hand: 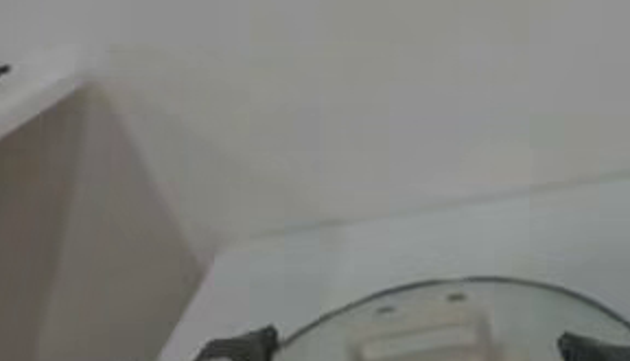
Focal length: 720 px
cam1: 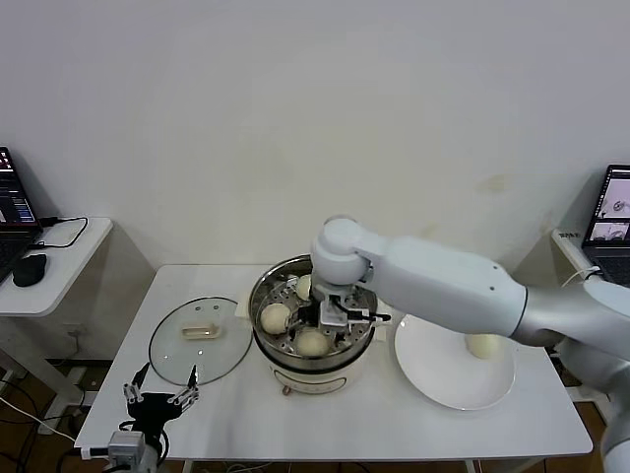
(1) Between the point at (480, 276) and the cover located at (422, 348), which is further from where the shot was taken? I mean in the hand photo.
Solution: The point at (480, 276)
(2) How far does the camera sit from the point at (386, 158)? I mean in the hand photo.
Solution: 67.7 centimeters
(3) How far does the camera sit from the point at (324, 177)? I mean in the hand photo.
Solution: 69.6 centimeters
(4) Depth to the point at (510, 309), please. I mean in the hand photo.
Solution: 50.4 centimeters
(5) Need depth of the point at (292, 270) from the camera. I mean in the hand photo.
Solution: 65.0 centimeters
